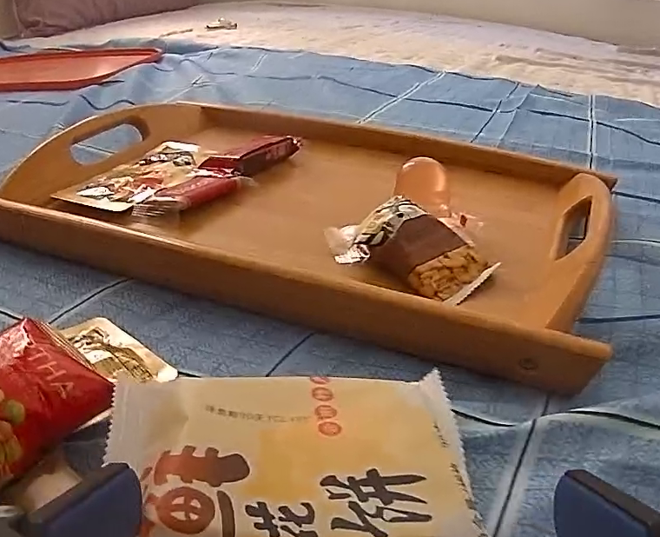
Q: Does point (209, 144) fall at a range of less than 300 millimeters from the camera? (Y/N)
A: N
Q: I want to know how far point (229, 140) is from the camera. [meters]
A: around 0.520 meters
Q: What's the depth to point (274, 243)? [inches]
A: around 14.0 inches
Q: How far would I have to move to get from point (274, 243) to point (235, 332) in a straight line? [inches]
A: around 3.2 inches
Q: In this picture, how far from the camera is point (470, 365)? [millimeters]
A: around 263 millimeters
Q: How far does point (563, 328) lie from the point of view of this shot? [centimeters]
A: around 26.0 centimeters
